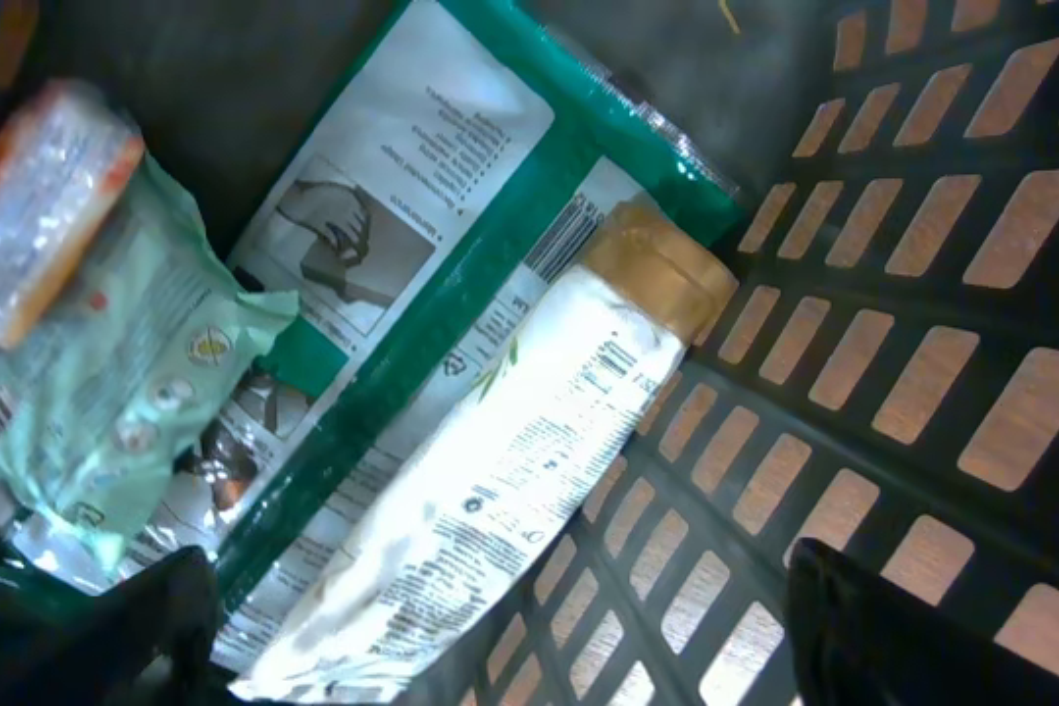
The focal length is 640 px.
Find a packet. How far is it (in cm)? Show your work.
Location: (91, 404)
Opposite edges: (23, 503), (211, 254)
Size in pixels = sqrt((211 - 23)^2 + (503 - 254)^2) = 312 px
Physical size: about 10.3 cm
Depth = focal length * physical size / size in pixels = 640 * 10.3 / 312 = 21.1 cm
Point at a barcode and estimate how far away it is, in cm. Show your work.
Location: (577, 222)
Opposite edges: (537, 274), (591, 202)
Size in pixels = sqrt((591 - 537)^2 + (274 - 202)^2) = 90 px
Physical size: about 3.2 cm
Depth = focal length * physical size / size in pixels = 640 * 3.2 / 90 = 22.8 cm
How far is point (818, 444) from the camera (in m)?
0.15
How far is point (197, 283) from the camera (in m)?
0.20
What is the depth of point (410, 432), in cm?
23.1
